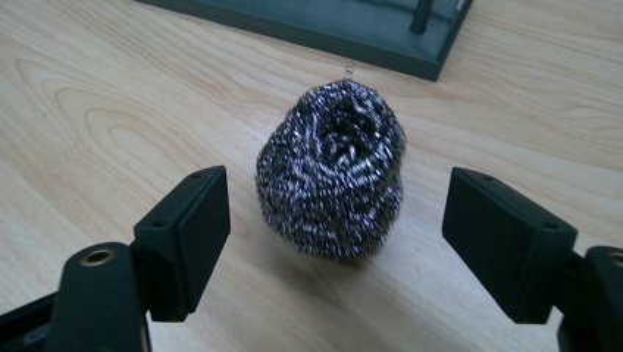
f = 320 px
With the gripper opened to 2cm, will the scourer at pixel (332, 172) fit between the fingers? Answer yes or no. no
